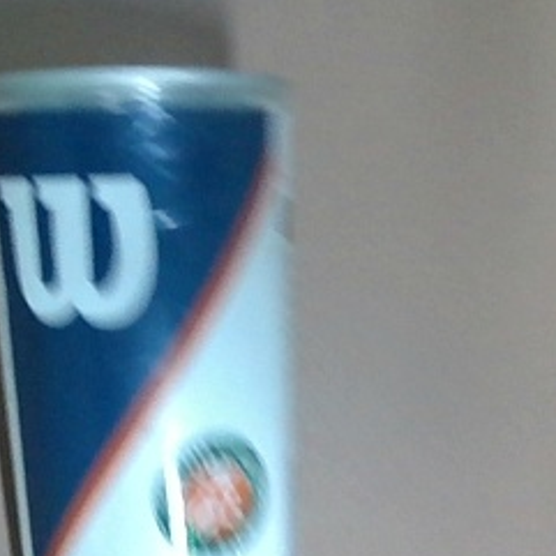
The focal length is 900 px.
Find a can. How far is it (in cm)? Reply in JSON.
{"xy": [132, 183], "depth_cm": 19.0}
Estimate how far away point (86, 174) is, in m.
0.190
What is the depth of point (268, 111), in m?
0.207
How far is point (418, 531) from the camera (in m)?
0.304
